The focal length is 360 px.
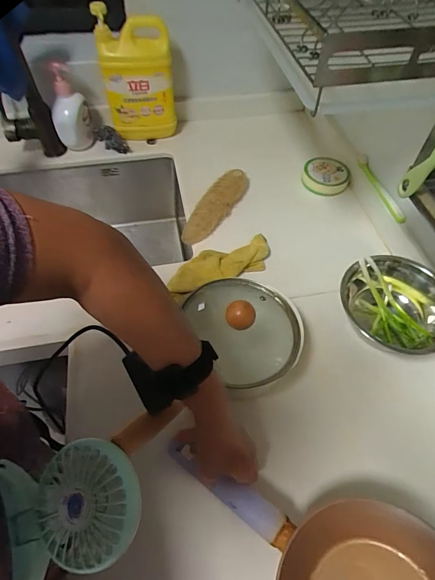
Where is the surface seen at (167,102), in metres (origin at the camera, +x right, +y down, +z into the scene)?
(-0.113, -0.423, 0.817)

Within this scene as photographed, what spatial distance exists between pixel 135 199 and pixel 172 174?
13.1cm

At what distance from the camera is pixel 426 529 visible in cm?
34.9

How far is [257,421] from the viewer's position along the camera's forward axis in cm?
50.0

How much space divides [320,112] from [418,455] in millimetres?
461

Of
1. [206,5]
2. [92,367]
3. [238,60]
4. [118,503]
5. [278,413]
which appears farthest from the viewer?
[238,60]

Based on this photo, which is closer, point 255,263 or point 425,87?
point 425,87

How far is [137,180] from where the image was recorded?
0.91 meters

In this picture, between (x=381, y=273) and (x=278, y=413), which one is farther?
(x=381, y=273)

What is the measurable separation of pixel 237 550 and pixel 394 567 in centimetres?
17.3

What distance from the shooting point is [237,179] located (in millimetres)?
754

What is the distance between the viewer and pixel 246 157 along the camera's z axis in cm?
95.2

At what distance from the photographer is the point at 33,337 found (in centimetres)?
58.3

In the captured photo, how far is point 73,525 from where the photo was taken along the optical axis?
248mm

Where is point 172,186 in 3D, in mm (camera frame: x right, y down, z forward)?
(-115, -266, 927)

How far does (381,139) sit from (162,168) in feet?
2.00

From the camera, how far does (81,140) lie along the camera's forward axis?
83.9cm

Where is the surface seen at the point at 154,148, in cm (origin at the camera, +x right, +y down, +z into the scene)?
(-15.0, -33.9, 86.9)

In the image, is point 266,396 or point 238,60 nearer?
point 266,396

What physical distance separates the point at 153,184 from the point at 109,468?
30.98 inches

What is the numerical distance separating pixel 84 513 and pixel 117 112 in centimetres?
81.5

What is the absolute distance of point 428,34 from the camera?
354 mm

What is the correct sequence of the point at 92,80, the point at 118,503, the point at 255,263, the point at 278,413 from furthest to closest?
the point at 92,80 → the point at 255,263 → the point at 278,413 → the point at 118,503
